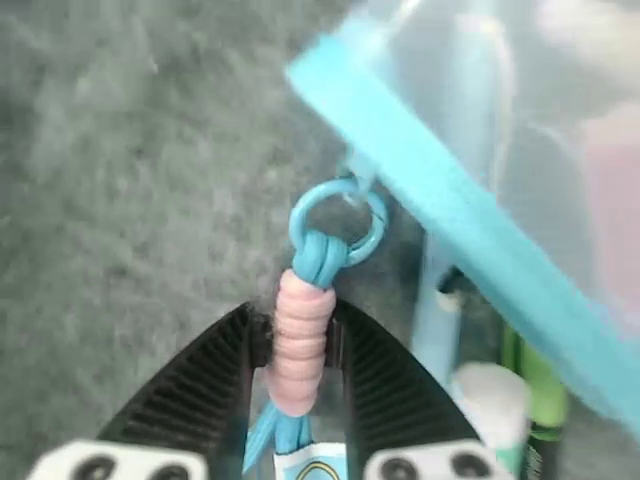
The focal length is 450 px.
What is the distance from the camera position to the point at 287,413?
0.125 m

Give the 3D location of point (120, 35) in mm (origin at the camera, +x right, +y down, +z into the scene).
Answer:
(-47, -46, 102)

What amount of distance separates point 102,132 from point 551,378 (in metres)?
0.139

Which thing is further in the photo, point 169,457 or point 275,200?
point 275,200

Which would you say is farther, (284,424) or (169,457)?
(284,424)

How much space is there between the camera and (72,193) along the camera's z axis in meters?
0.116

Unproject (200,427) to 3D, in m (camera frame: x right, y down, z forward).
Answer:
(-0.024, 0.035, 0.085)

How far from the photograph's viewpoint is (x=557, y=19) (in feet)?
0.330

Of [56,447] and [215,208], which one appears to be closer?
[215,208]

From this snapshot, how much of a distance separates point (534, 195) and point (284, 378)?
8.1 centimetres

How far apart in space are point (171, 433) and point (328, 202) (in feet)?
0.213

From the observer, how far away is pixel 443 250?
4.79 inches

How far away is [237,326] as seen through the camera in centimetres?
11.7

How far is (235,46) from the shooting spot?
10.3 centimetres

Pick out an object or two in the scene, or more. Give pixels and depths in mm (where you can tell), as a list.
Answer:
- green marker (530, 400): 134 mm
- blue ring (338, 221)

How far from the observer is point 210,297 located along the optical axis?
0.125 m

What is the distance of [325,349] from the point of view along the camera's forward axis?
0.124 metres
